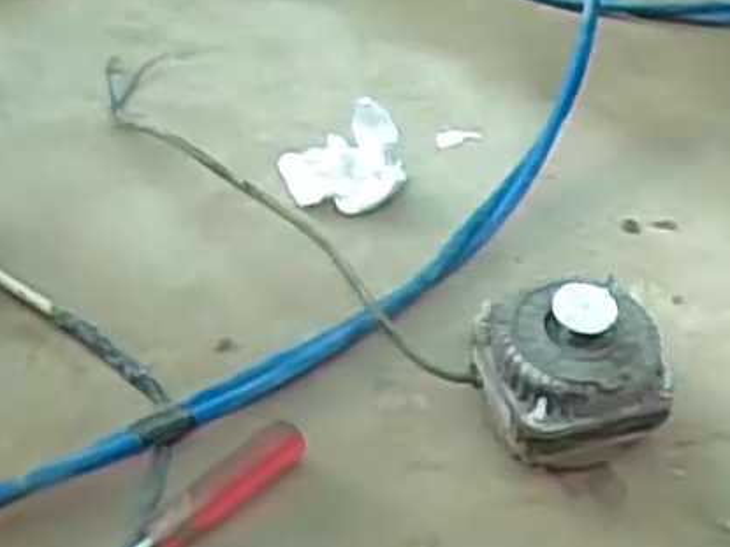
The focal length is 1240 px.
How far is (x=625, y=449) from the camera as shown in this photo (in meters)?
0.598

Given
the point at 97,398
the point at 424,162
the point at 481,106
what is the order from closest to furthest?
1. the point at 97,398
2. the point at 424,162
3. the point at 481,106

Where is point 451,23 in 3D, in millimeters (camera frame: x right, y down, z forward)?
(60, -173, 864)

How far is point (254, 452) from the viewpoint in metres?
0.578

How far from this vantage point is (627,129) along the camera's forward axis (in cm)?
77.6

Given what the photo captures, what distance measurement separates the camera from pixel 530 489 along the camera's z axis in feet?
1.935

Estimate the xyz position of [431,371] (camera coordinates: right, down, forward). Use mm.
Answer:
(34, 50, 623)

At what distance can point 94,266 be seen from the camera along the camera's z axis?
2.167 feet

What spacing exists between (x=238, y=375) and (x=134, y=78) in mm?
249

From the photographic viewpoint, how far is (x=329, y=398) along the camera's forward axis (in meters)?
0.615

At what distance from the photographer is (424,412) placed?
24.55 inches

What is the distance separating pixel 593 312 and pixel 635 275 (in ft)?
0.430

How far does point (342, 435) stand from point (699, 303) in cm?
22.4

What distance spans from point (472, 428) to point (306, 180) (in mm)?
185

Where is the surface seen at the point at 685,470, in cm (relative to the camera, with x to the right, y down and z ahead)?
(15.9, 9.8, 60.6)

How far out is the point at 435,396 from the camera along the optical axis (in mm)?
628

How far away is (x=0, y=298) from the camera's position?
647mm

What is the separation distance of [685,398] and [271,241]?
24.2cm

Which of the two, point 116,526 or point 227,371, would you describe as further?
point 227,371

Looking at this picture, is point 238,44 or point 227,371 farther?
point 238,44

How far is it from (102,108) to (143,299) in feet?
0.507

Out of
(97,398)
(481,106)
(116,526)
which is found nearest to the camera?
(116,526)

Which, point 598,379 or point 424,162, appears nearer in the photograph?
point 598,379
